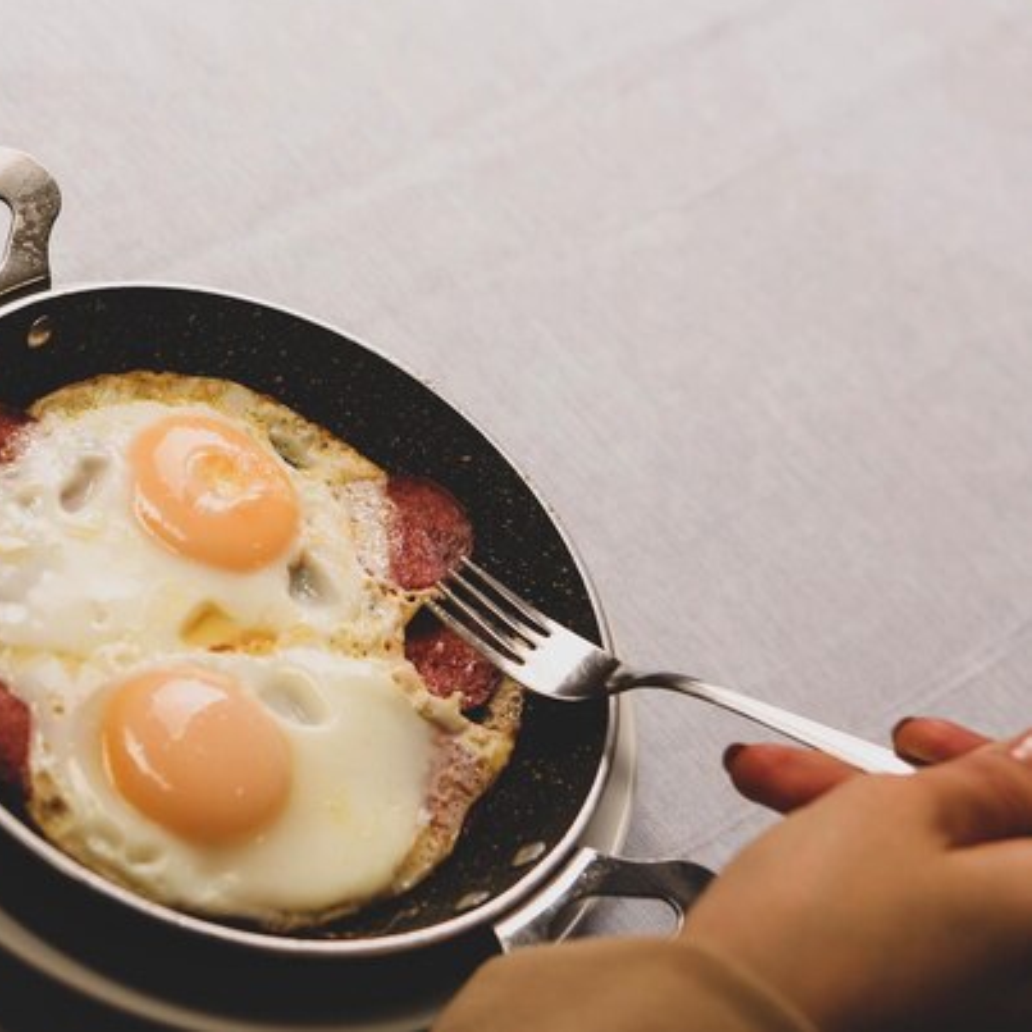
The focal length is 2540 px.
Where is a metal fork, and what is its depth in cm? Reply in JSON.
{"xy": [605, 672], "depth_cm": 60.5}
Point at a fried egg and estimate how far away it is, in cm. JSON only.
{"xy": [206, 651], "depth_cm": 59.5}
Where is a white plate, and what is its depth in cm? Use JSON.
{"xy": [11, 871], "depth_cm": 54.0}
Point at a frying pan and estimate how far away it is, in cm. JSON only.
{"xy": [288, 370], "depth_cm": 64.6}
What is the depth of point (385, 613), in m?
0.619
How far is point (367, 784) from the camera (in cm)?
59.4
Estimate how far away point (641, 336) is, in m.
0.750
